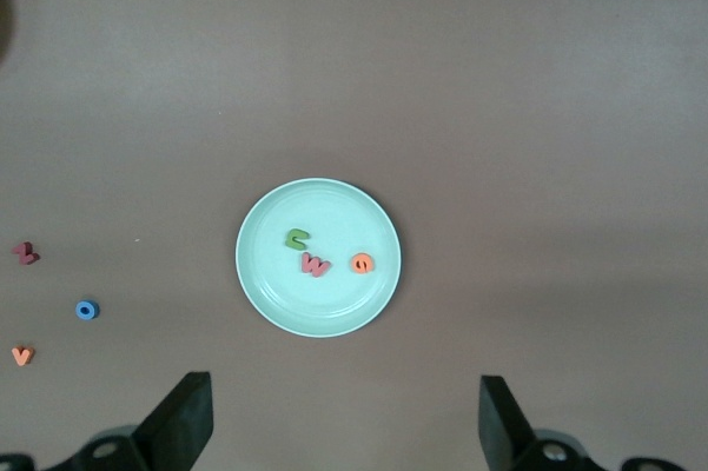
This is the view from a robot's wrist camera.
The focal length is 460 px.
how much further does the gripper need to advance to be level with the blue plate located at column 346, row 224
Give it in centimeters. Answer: Close to 39.8 centimeters.
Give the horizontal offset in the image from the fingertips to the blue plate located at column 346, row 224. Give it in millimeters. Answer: My estimate is 26 millimeters left.
